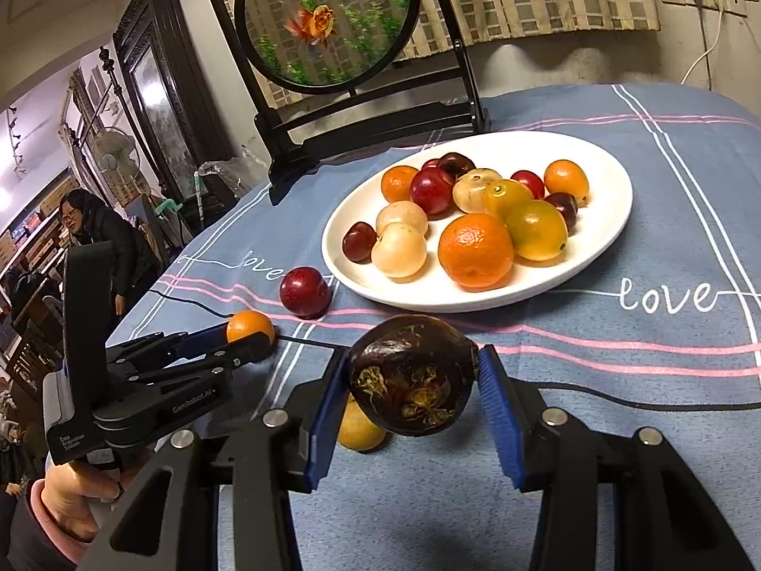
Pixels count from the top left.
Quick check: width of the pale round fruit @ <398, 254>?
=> approximately 0.035m
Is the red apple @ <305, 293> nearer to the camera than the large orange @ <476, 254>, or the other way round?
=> the large orange
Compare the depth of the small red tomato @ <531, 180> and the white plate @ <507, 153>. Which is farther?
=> the white plate
